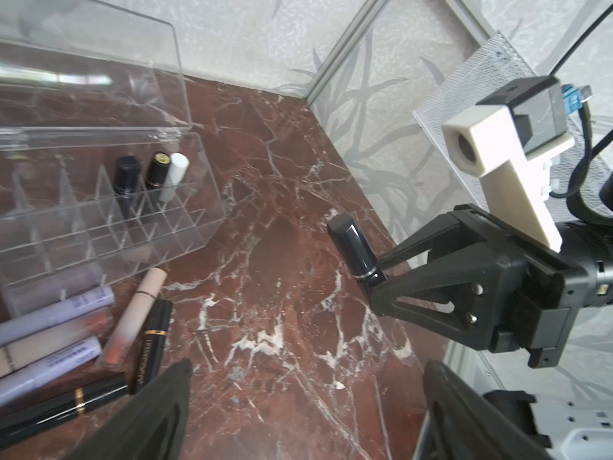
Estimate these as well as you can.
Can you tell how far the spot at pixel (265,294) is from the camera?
36.2 centimetres.
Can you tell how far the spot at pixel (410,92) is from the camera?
65.5 centimetres.
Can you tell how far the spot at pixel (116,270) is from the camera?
25.9 centimetres.
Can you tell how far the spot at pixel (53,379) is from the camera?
20.2 centimetres.
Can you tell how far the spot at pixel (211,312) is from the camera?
30.5 centimetres.
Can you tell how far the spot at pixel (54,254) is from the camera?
23.6 centimetres.
